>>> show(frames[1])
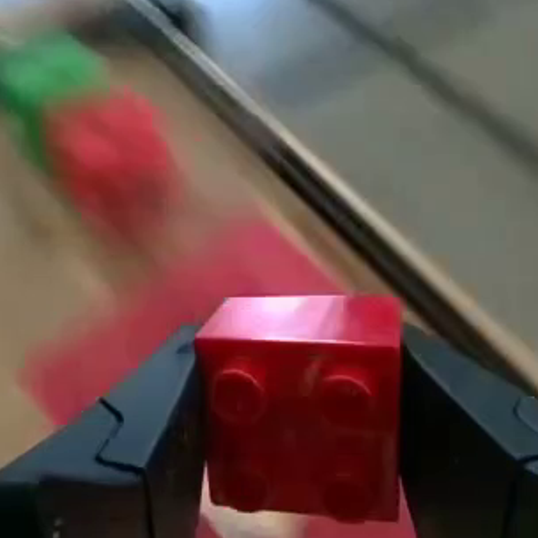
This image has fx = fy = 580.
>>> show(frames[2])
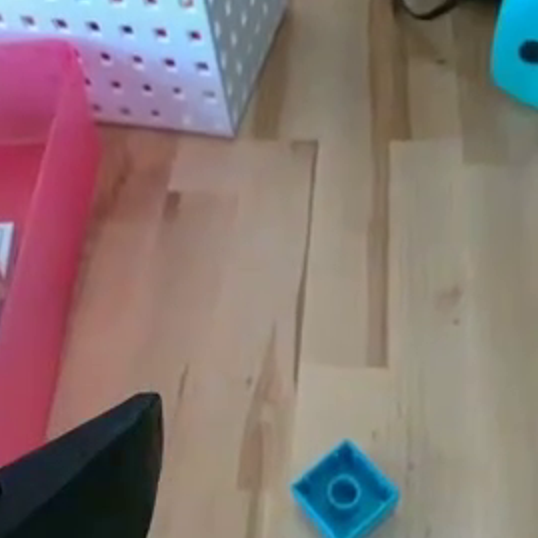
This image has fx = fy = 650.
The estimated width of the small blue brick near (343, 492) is 4 cm.
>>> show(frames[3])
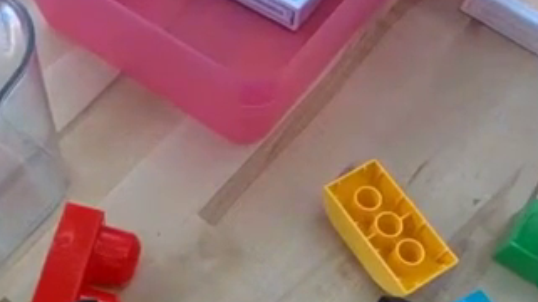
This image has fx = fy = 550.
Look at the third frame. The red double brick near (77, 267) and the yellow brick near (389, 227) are 15 cm apart.
